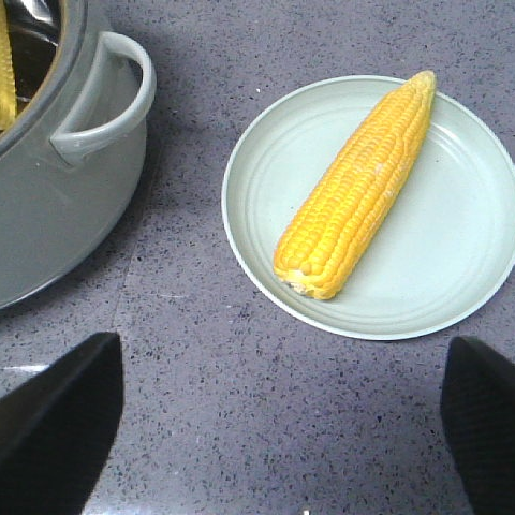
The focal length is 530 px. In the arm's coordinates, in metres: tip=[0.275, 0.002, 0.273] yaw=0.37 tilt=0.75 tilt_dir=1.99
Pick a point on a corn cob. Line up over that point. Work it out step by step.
Corn cob: pixel (321, 247)
Spot straight below the gripper: (297, 424)
Error right in the image ≈ 0.014 m
Error up in the image ≈ 0.093 m
Image right, in the arm's axes = (cos(yaw), sin(yaw)) = (cos(0.37), sin(0.37)) = (0.932, 0.362)
Image up, in the arm's axes = (-sin(yaw), cos(yaw)) = (-0.362, 0.932)
Move = error right * image right + error up * image up = 0.014 * (0.932, 0.362) + 0.093 * (-0.362, 0.932) = (-0.021, 0.092) m
Target = tip + move = (0.275, 0.002) + (-0.021, 0.092) = (0.254, 0.094) m
Length of the move = sqrt((-0.021)^2 + 0.092^2) = 0.094 m
Already lined up (within 0.02 m)? 0.094 >= 0.02, so no
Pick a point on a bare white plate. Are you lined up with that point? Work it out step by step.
Bare white plate: pixel (442, 252)
Spot straight below the gripper: (297, 424)
Error right in the image ≈ 0.094 m
Error up in the image ≈ 0.107 m
Image right, in the arm's axes = (cos(yaw), sin(yaw)) = (cos(0.37), sin(0.37)) = (0.932, 0.362)
Image up, in the arm's axes = (-sin(yaw), cos(yaw)) = (-0.362, 0.932)
Move = error right * image right + error up * image up = 0.094 * (0.932, 0.362) + 0.107 * (-0.362, 0.932) = (0.049, 0.134) m
Target = tip + move = (0.275, 0.002) + (0.049, 0.134) = (0.324, 0.136) m
Length of the move = sqrt(0.049^2 + 0.134^2) = 0.143 m
Lined up (within 0.02 m)? 0.143 >= 0.02, so no
